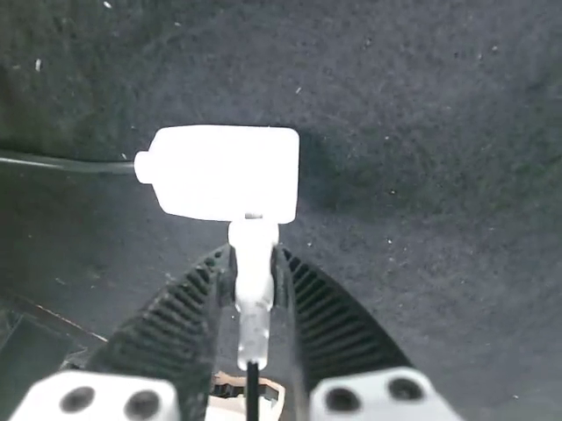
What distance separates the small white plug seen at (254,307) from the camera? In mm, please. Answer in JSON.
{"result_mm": 121}
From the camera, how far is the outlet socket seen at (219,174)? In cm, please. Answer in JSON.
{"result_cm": 12.6}
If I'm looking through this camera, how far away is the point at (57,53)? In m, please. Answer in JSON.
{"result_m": 0.124}
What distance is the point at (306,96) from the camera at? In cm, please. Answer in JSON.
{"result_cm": 12.4}
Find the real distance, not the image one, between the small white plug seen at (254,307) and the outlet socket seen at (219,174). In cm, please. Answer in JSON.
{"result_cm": 4.3}
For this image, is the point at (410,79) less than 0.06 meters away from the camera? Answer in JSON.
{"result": false}
